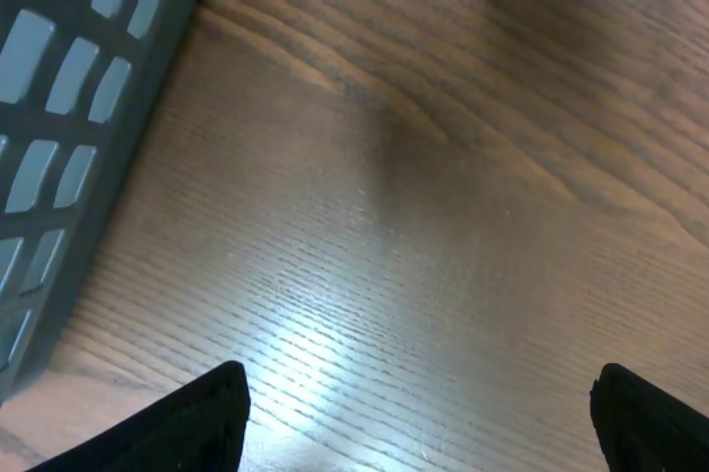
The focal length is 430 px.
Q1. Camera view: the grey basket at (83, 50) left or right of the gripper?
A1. Left

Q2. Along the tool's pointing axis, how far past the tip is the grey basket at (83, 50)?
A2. ~3.2 inches

